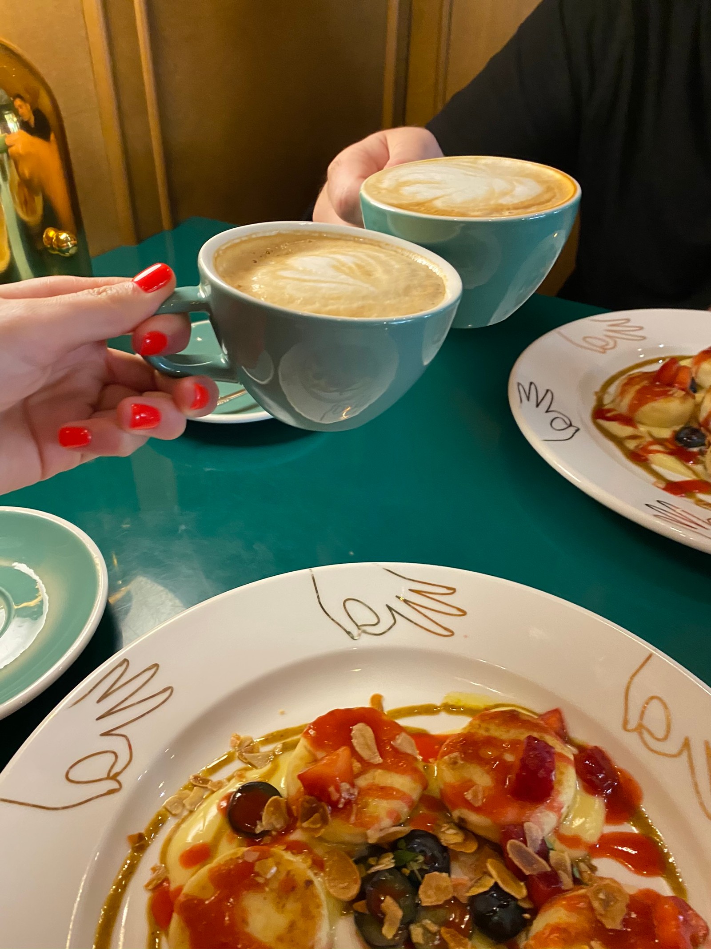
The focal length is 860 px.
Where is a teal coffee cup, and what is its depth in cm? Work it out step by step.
Location: (309, 341)
Opposite edges: (158, 309), (451, 321)
Size in pixels = √((451 − 158)² + (321 − 309)²) = 293 px
True size ≈ 9.8 cm
Depth = focal length × true size / size in pixels = 860 × 9.8 / 293 = 28.8 cm
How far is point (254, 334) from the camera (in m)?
0.277
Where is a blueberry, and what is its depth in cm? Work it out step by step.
Location: (497, 914)
Opposite edges: (477, 894), (517, 935)
Size in pixels = √((517 − 477)² + (935 − 894)²) = 57 px
True size ≈ 1.9 cm
Depth = focal length × true size / size in pixels = 860 × 1.9 / 57 = 28.7 cm
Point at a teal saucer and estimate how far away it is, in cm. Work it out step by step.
Location: (226, 389)
Opposite edges: (193, 323), (244, 422)
Size in pixels = √((244 − 193)² + (422 − 323)²) = 111 px
True size ≈ 6.0 cm
Depth = focal length × true size / size in pixels = 860 × 6.0 / 111 = 46.5 cm
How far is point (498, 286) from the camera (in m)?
0.367
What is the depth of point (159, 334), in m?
0.314
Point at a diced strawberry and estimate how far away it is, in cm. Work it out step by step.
Location: (535, 772)
Opposite edges: (530, 802), (541, 738)
Size in pixels = √((541 − 530)² + (802 − 738)²) = 65 px
True size ≈ 2.3 cm
Depth = focal length × true size / size in pixels = 860 × 2.3 / 65 = 30.4 cm
